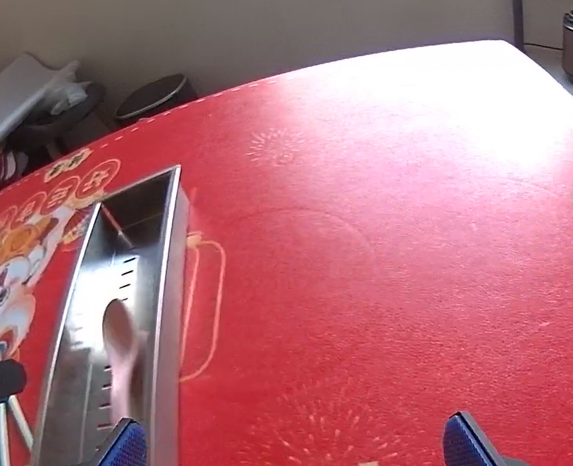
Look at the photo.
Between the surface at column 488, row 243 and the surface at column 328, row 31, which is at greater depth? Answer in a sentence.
Comparing the surface at column 328, row 31 and the surface at column 488, row 243, the more distant object is the surface at column 328, row 31.
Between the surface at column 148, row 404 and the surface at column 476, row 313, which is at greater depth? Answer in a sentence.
Comparing the surface at column 476, row 313 and the surface at column 148, row 404, the more distant object is the surface at column 476, row 313.
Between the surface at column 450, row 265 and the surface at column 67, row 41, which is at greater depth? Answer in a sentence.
Comparing the surface at column 67, row 41 and the surface at column 450, row 265, the more distant object is the surface at column 67, row 41.
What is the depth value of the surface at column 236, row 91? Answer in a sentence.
The estimated depth of the surface at column 236, row 91 from the camera is 56.7 centimeters.
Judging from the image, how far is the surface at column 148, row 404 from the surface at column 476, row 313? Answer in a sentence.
distance from the surface at column 148, row 404 to the surface at column 476, row 313 is roughly 19.4 centimeters
